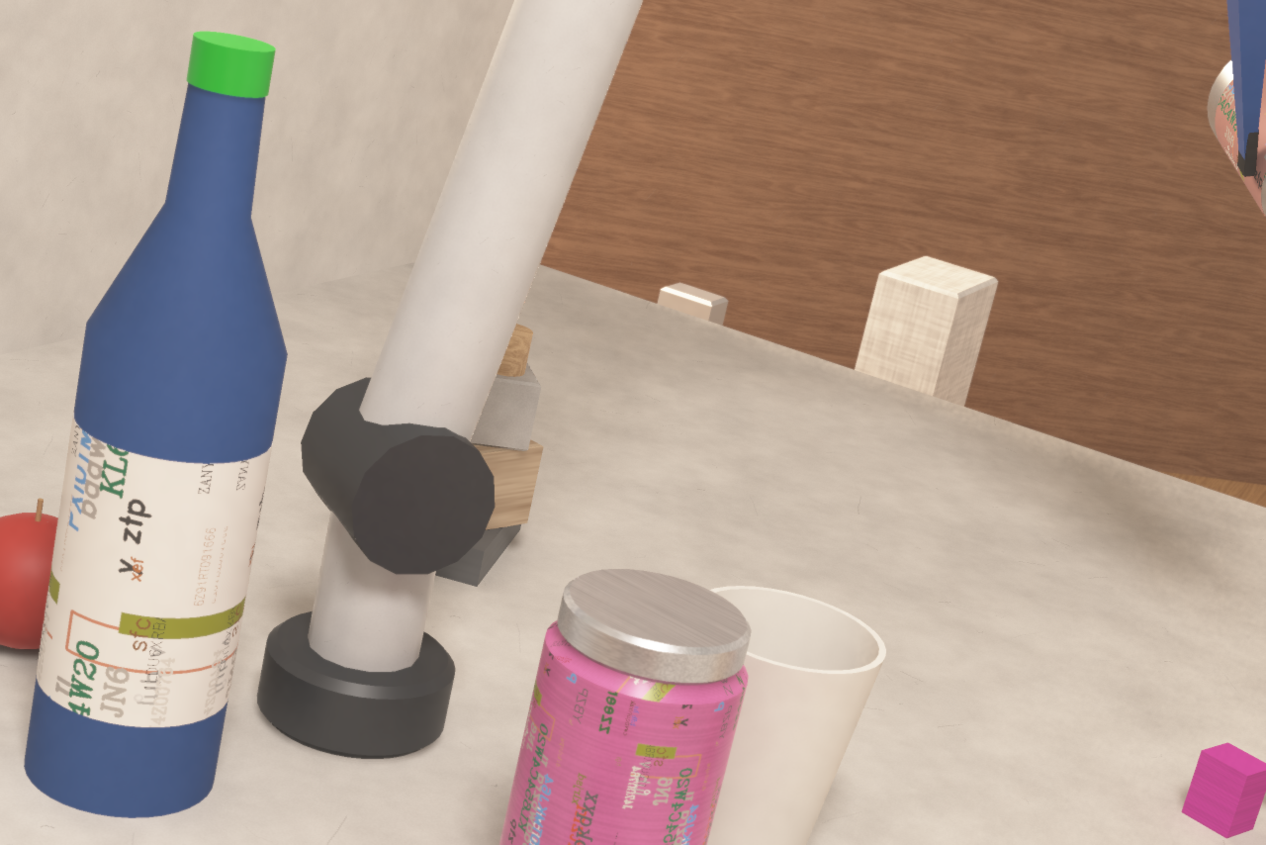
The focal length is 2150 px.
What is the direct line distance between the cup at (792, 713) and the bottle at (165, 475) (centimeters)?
Around 26.7 cm.
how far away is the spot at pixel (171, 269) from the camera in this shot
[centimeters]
Around 78.7 cm.
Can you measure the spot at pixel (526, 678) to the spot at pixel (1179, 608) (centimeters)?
Around 49.5 cm.
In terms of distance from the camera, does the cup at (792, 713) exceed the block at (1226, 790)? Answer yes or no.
No.
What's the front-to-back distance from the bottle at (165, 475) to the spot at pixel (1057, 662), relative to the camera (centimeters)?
Around 41.4 cm.
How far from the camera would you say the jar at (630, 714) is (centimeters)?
Around 75.8 cm.
